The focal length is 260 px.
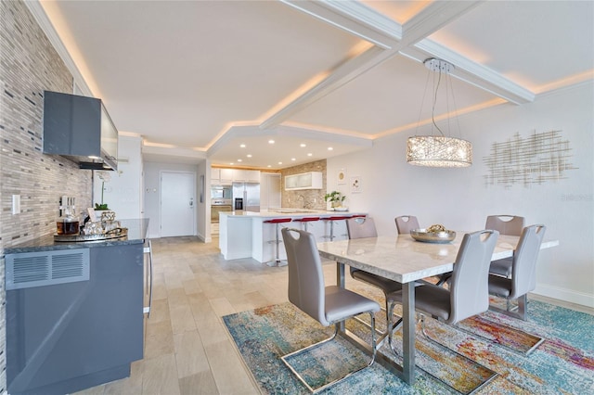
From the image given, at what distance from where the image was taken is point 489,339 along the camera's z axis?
2164 mm

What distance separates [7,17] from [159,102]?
2090mm

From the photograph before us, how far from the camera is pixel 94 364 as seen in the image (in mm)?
1603

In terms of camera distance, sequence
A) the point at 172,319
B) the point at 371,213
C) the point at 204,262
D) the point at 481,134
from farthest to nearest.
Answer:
the point at 371,213 > the point at 204,262 > the point at 481,134 > the point at 172,319

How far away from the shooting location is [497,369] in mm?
1791

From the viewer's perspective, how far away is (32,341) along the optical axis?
4.77 ft

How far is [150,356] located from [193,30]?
2526mm

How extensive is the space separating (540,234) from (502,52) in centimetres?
163

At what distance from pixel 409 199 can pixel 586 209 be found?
2.19m

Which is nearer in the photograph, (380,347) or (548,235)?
(380,347)

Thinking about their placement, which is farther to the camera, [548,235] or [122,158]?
[122,158]

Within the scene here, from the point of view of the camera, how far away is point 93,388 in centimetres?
163

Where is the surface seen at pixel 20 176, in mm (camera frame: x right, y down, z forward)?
(-1651, -125, 1540)

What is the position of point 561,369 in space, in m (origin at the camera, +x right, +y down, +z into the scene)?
(1.83, 1.19, 1.78)

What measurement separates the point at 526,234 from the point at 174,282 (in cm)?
393

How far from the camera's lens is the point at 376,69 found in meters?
2.60

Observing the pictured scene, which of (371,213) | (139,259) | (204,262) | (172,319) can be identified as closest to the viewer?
(139,259)

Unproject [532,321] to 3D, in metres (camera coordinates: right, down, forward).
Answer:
(2.27, 1.20, 2.49)

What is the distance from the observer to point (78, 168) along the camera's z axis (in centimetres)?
259

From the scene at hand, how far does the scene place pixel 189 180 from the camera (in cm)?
797

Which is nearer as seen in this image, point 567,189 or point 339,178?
point 567,189

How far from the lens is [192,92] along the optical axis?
314 centimetres

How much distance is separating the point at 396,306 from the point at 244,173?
246 inches
